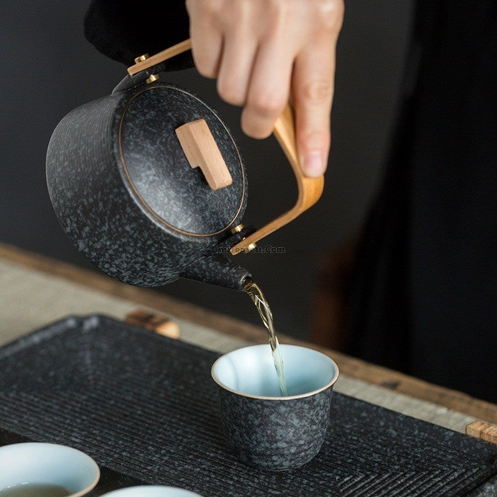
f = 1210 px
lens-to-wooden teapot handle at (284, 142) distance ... 568 mm
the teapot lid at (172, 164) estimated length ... 83 mm
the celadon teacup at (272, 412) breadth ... 64 mm
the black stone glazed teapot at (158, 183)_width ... 122 mm
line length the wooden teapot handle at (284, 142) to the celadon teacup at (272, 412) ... 139 mm
